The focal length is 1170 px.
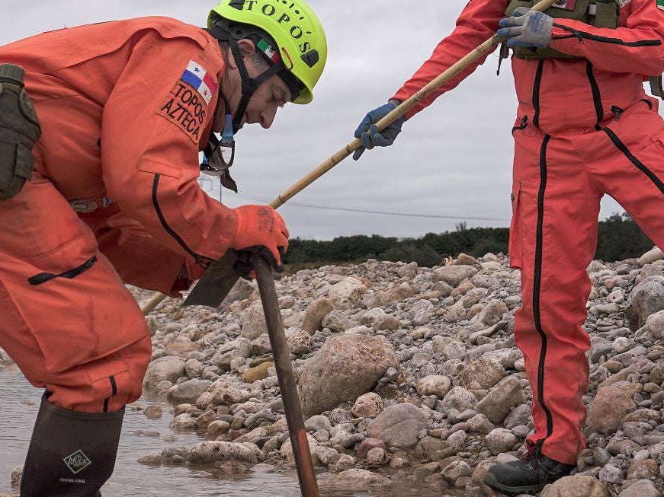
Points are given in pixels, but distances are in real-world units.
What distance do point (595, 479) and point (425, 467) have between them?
103cm

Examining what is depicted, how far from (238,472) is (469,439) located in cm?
115

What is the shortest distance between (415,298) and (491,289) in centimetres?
105

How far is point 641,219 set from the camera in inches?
181

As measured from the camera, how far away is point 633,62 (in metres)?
4.46

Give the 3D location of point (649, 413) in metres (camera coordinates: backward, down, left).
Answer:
(-5.29, 0.75, -1.44)

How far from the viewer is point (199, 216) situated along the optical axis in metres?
3.28

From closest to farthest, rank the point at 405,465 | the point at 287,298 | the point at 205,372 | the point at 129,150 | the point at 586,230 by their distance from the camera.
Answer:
the point at 129,150
the point at 586,230
the point at 405,465
the point at 205,372
the point at 287,298

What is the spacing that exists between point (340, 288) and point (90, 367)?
7774mm

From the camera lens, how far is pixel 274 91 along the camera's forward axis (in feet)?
12.2

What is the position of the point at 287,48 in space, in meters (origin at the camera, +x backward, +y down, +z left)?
(-3.63, -0.63, 0.14)

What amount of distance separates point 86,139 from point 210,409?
175 inches

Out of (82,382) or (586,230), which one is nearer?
(82,382)

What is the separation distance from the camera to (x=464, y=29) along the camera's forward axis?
5.12 metres

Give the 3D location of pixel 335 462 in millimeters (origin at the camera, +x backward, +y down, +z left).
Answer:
(-5828, 1062, -16)

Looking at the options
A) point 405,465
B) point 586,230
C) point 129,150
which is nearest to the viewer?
point 129,150

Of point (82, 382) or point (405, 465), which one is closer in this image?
point (82, 382)

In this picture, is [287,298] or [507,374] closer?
[507,374]

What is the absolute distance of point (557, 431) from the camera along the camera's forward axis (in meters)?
4.89

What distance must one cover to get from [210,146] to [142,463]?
2711mm

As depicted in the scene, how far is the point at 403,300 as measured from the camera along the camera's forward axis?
9922mm

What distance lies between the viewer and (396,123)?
497 cm

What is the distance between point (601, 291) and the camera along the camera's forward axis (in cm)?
781
